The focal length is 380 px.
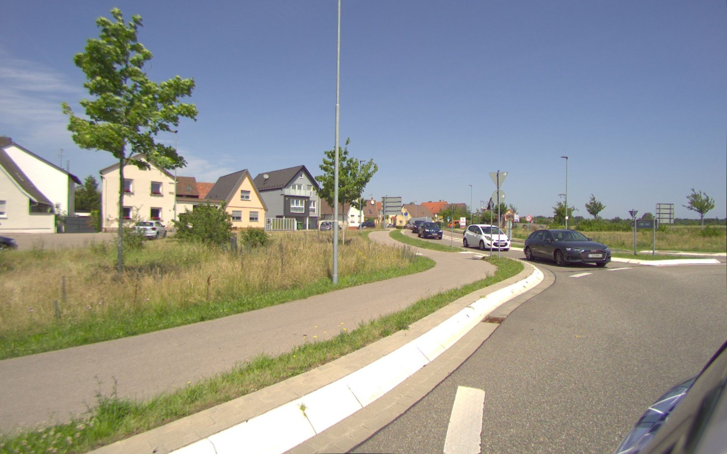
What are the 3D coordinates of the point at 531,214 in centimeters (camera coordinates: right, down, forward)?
(1709, -80, 3721)

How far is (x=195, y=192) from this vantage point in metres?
56.3

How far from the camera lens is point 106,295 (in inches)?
258

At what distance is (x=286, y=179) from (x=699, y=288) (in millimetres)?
59176

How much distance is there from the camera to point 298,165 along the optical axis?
65.7 metres

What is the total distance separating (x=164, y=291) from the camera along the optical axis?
6.93 metres

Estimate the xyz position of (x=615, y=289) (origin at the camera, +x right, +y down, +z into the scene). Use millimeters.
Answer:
(6053, 1533, 8866)

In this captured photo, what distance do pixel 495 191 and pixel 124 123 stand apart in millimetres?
14035

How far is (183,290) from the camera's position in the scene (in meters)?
7.59

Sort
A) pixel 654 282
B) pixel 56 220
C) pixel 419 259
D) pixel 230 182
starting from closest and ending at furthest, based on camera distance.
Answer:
pixel 654 282 < pixel 419 259 < pixel 56 220 < pixel 230 182

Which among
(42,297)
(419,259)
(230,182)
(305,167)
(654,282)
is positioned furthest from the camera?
(305,167)

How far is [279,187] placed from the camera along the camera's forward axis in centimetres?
6332

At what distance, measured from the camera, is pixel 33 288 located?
645 centimetres

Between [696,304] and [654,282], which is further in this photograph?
[654,282]

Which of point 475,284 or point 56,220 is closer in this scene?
point 475,284

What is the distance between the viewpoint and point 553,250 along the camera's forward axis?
613 inches

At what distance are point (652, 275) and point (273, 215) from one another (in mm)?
57844

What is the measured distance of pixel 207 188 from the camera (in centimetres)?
7024

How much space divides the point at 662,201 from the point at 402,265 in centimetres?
6598

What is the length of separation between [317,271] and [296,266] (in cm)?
116

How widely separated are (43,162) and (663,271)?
53.8 meters

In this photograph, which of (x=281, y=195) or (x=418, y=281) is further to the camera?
(x=281, y=195)

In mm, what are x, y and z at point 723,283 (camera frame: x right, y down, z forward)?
(9527, 1530, 9816)
